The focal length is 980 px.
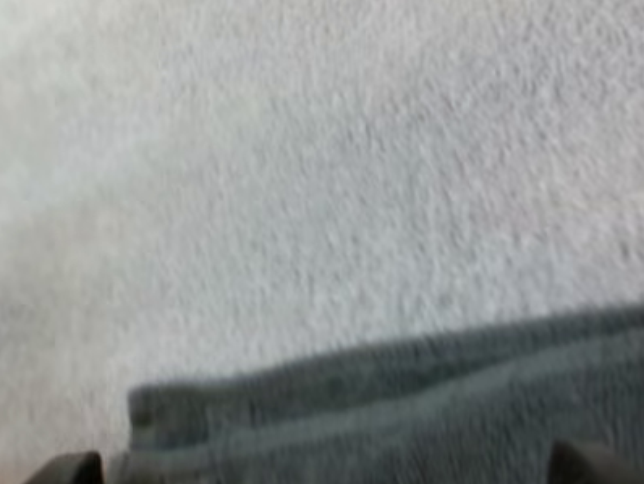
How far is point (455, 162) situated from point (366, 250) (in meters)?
0.038

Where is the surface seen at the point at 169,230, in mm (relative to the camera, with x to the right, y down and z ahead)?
(-59, -4, 375)

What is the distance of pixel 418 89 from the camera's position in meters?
0.295

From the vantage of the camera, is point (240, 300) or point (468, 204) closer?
point (468, 204)

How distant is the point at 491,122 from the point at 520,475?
0.311ft

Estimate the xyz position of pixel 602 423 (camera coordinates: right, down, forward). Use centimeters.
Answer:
(6.3, 4.1, 22.5)

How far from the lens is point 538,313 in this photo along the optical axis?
0.245m

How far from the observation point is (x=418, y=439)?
0.858ft

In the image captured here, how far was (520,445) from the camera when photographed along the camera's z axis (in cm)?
23.8

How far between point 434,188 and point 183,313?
0.118 meters

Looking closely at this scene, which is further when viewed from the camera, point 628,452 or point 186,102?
point 186,102

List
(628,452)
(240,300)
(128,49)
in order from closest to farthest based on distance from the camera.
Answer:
(628,452) < (240,300) < (128,49)

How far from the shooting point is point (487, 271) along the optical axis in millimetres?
259

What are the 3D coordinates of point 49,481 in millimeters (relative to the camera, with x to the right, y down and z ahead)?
(-30, 26, 105)

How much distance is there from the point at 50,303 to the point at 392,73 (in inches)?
8.07

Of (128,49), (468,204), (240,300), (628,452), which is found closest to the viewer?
(628,452)

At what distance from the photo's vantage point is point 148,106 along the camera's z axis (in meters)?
0.409

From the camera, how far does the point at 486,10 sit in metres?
0.283

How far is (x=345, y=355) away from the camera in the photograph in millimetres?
289

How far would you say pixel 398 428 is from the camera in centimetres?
26.7

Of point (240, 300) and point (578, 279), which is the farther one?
point (240, 300)

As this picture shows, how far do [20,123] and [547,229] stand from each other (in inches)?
13.04

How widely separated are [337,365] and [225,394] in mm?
53
